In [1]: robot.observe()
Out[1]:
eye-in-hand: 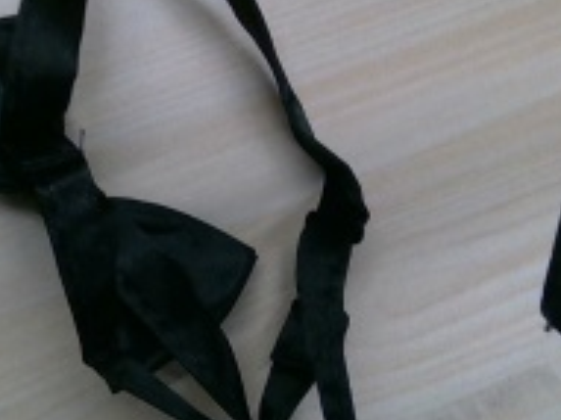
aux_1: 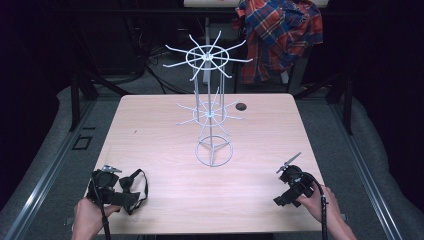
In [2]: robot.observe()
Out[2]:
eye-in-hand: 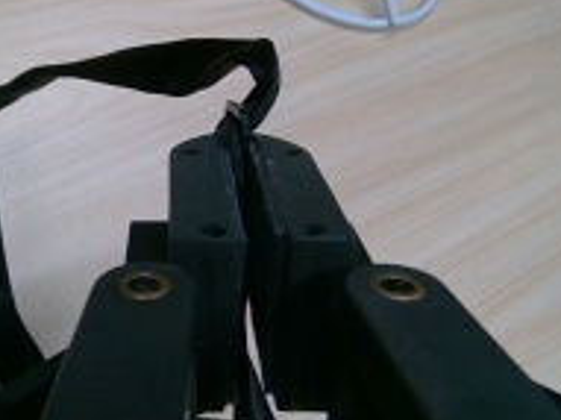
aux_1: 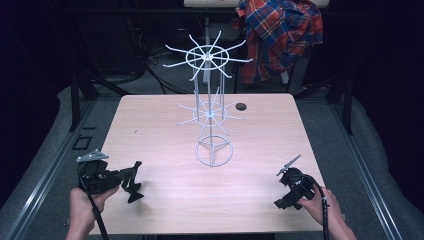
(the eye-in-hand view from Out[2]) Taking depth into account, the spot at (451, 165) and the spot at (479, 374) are 11 inches apart.
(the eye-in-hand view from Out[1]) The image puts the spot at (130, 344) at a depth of 6 inches.
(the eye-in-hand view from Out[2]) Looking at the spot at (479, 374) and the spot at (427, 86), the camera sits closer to the spot at (479, 374).
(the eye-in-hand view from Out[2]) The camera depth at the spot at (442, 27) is 15 inches.
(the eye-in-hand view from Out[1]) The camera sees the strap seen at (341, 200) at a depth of 7 inches.
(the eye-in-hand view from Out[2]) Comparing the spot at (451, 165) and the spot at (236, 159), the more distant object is the spot at (451, 165).
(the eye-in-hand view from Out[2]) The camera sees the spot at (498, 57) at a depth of 15 inches.
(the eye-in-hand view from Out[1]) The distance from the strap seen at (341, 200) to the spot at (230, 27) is 2 inches.
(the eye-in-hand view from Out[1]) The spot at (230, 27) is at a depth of 7 inches.
